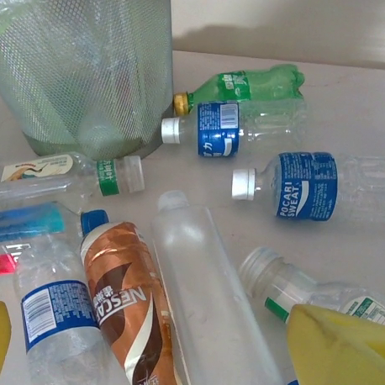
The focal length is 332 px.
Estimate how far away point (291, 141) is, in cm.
36.4
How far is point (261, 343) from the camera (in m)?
0.211
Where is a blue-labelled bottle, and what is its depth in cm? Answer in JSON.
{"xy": [58, 329], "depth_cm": 23.5}
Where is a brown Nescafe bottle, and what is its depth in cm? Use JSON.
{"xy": [130, 312], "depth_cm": 23.6}
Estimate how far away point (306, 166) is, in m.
0.290
